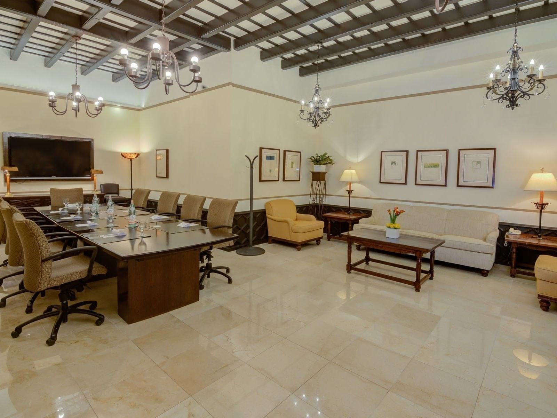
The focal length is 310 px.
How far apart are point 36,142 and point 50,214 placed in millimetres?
3205

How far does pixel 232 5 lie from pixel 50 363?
180 inches

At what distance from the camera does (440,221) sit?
17.9 feet

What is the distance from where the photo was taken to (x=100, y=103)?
5605 mm

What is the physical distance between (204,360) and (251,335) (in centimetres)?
50

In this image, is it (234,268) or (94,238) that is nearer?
(94,238)

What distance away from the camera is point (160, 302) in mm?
3184

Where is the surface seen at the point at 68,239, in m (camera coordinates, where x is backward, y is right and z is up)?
(-3.46, -2.35, -0.34)

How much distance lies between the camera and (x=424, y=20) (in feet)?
14.8

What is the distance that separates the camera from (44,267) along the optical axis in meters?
2.62

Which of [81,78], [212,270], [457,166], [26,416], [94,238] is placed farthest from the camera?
[81,78]

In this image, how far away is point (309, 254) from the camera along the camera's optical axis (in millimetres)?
5680

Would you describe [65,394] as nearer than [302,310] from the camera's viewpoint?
Yes

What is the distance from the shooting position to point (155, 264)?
3105 millimetres

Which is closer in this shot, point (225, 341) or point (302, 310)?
point (225, 341)

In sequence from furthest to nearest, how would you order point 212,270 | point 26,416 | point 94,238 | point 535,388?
point 212,270 > point 94,238 > point 535,388 > point 26,416

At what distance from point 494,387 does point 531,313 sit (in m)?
1.71

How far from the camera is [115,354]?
247cm

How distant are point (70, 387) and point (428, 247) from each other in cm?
391

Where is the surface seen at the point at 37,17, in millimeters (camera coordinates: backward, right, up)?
(-4254, -3301, 2615)

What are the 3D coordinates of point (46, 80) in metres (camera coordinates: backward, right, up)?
(-6.67, -4.98, 2.76)

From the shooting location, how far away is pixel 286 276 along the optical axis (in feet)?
14.5

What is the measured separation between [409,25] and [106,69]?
651 centimetres
